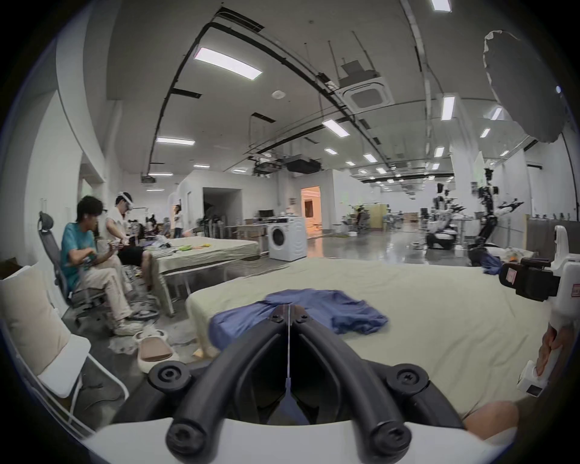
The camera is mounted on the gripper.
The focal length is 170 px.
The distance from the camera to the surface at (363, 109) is 301 cm.
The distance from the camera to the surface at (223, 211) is 741 cm.
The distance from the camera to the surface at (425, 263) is 241 cm.
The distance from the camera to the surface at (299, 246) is 342 cm.
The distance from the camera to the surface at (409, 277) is 82 cm.
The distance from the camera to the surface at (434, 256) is 268 cm.
